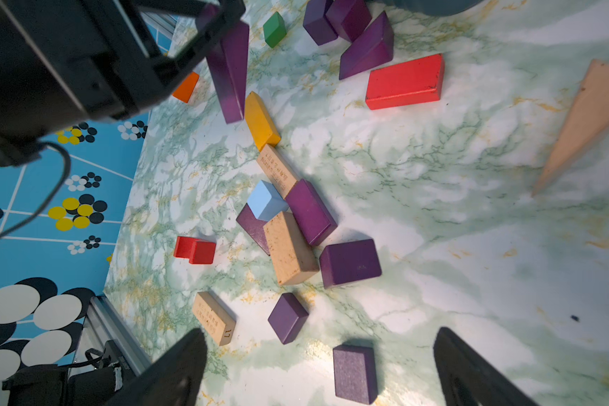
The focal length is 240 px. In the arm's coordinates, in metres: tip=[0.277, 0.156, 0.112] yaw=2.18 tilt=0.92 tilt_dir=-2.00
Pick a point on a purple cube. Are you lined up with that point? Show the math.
Purple cube: pixel (287, 319)
Spot straight below the gripper: (391, 314)
Error right in the image ≈ -0.092 m
Error up in the image ≈ -0.009 m
Image right, in the arm's axes = (cos(yaw), sin(yaw)) = (cos(2.18), sin(2.18)) = (-0.572, 0.820)
Image up, in the arm's axes = (-sin(yaw), cos(yaw)) = (-0.820, -0.572)
Move = error right * image right + error up * image up = -0.092 * (-0.572, 0.820) + (-0.009) * (-0.820, -0.572) = (0.060, -0.070) m
Goal = tip + move = (0.277, 0.156) + (0.060, -0.070) = (0.337, 0.086) m
Distance to move = sqrt(0.060^2 + (-0.070)^2) = 0.092 m
Lined up (within 0.02 m)? 0.092 >= 0.02, so no
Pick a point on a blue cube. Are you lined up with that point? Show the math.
Blue cube: pixel (266, 203)
Spot straight below the gripper: (391, 314)
Error right in the image ≈ -0.109 m
Error up in the image ≈ 0.092 m
Image right, in the arm's axes = (cos(yaw), sin(yaw)) = (cos(2.18), sin(2.18)) = (-0.572, 0.820)
Image up, in the arm's axes = (-sin(yaw), cos(yaw)) = (-0.820, -0.572)
Move = error right * image right + error up * image up = -0.109 * (-0.572, 0.820) + 0.092 * (-0.820, -0.572) = (-0.013, -0.142) m
Goal = tip + move = (0.277, 0.156) + (-0.013, -0.142) = (0.264, 0.014) m
Distance to move = sqrt((-0.013)^2 + (-0.142)^2) = 0.143 m
Lined up (within 0.02 m)? 0.143 >= 0.02, so no
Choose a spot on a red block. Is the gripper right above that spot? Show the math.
Red block: pixel (404, 84)
Spot straight below the gripper: (391, 314)
Error right in the image ≈ 0.030 m
Error up in the image ≈ 0.168 m
Image right, in the arm's axes = (cos(yaw), sin(yaw)) = (cos(2.18), sin(2.18)) = (-0.572, 0.820)
Image up, in the arm's axes = (-sin(yaw), cos(yaw)) = (-0.820, -0.572)
Move = error right * image right + error up * image up = 0.030 * (-0.572, 0.820) + 0.168 * (-0.820, -0.572) = (-0.155, -0.071) m
Goal = tip + move = (0.277, 0.156) + (-0.155, -0.071) = (0.122, 0.085) m
Distance to move = sqrt((-0.155)^2 + (-0.071)^2) = 0.170 m
Lined up (within 0.02 m)? 0.170 >= 0.02, so no
